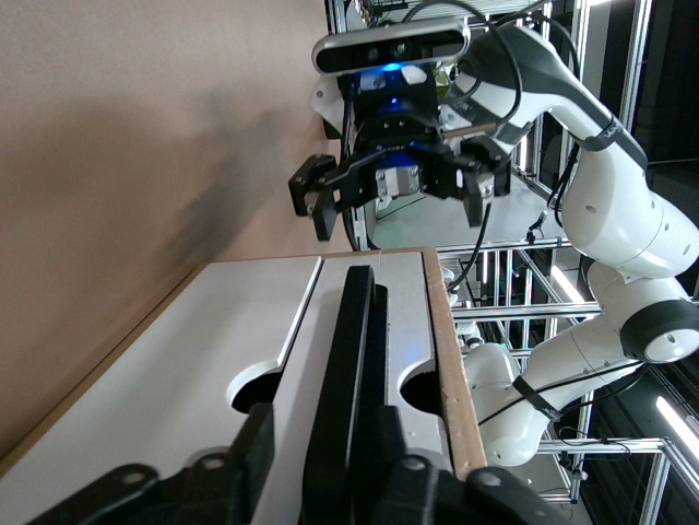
i need the depth for the surface at column 196, row 443
Answer in a sentence. Measured from the camera, the surface at column 196, row 443 is 7.2 in away.
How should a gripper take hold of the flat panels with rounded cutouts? Put a finger into a cutout or grip an exposed edge, then pull gently and straight so the panel doesn't get scratched or jam.
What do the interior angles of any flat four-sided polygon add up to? They add up to 360 degrees.
What depth would a depth sensor at the camera report for the handle at column 347, row 350? Answer in a sentence. In camera coordinates, the handle at column 347, row 350 has a depth of 7.1 in.
The surface at column 362, row 148 is less than 6 in from camera, true? Return a boolean. false
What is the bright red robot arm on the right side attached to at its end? The robot arm on the right is white with dark grey bands, not red, and it has a black gripper at its end.
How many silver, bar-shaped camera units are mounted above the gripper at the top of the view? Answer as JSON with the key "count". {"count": 1}
